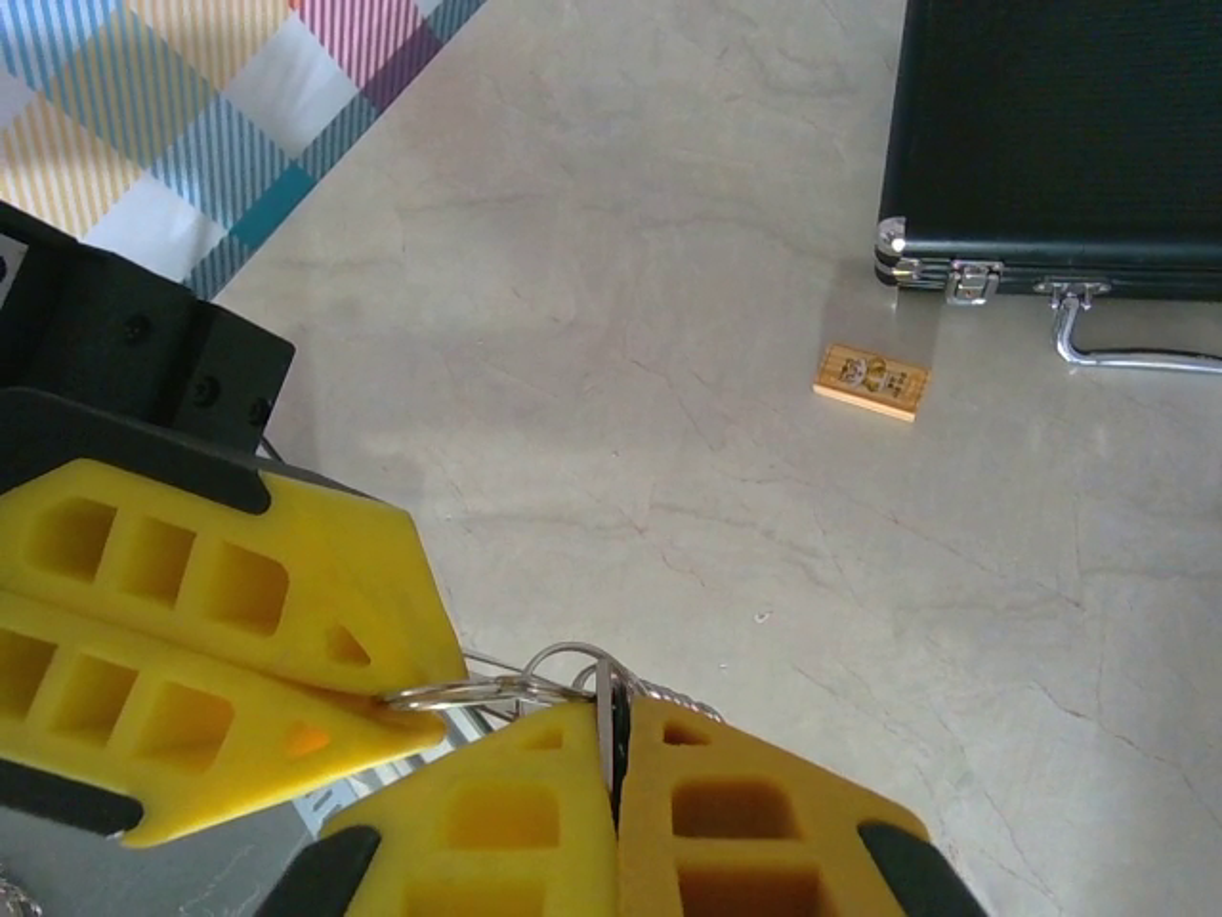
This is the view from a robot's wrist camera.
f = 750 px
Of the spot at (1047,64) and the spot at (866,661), the spot at (866,661) is lower.
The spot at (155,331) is 35 centimeters above the work surface.
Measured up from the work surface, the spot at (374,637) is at 36 centimeters.
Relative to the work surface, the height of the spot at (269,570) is 36 centimeters.
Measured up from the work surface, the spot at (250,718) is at 36 centimeters.
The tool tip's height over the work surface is 35 centimeters.
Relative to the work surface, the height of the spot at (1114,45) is 7 centimeters.
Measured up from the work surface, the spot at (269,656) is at 36 centimeters.
